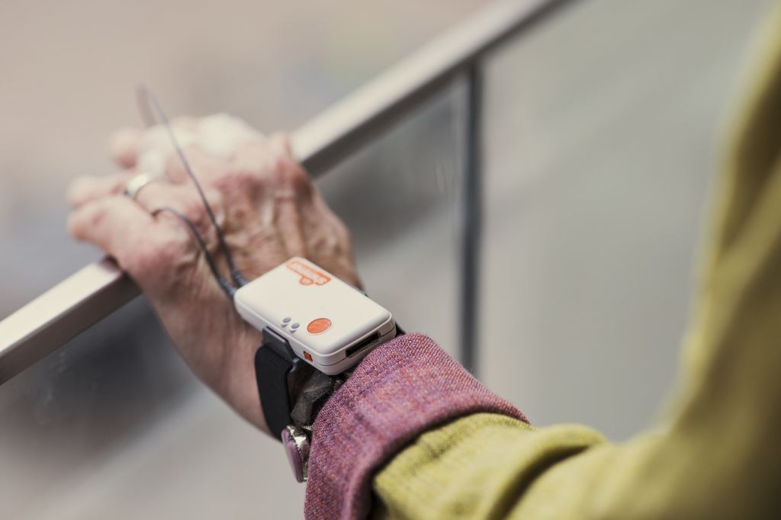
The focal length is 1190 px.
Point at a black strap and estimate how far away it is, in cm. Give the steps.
Position in the image: (281, 379)
Edges: (271, 433), (286, 339)
Span in pixels = sqrt((286 - 271)**2 + (433 - 339)**2) = 95 px
Physical span ~ 4.8 cm
Distance from the camera = focal length * physical span / span in pixels = 1190 * 4.8 / 95 = 60.1 cm
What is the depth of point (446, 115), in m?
0.89
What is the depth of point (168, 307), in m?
0.65
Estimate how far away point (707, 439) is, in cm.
41.4
